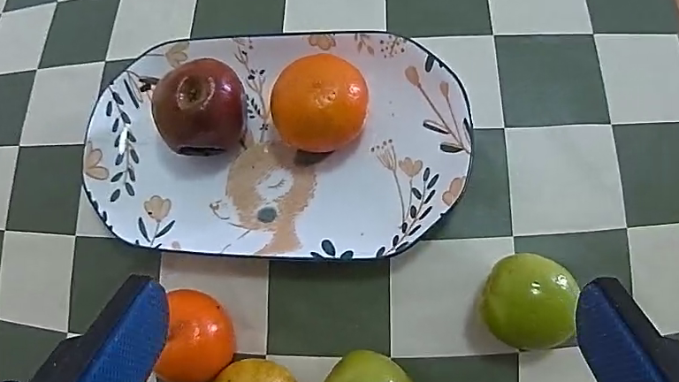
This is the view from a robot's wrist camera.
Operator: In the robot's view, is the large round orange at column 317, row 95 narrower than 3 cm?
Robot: No.
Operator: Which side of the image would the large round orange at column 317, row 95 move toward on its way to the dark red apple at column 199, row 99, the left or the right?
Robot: Left.
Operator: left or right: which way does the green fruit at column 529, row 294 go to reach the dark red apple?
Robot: Left.
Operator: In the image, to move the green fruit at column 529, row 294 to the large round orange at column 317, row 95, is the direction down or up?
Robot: Up.
